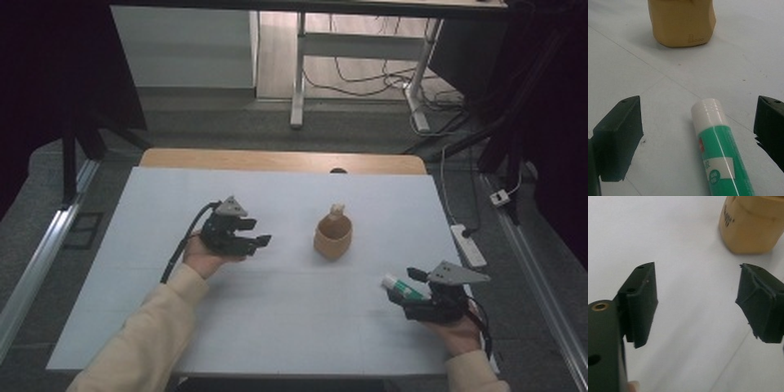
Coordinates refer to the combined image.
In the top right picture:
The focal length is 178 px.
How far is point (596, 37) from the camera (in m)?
0.247
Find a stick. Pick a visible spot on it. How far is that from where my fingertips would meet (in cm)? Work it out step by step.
Where the fingertips would meet: pixel (696, 108), depth ≈ 11.2 cm
Stick: pixel (718, 155), depth ≈ 11.3 cm
Forward = object depth - fingertip depth = 11.3 - 11.2 = 0.1 cm
Right of the fingertips ≈ 1.4 cm
Down from the fingertips ≈ 3.0 cm
Distance = √(forward² + right² + down²) = √(0.1² + 1.4² + 3.0²) = 3.3 cm
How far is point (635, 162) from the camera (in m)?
0.136
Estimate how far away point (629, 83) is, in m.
0.189
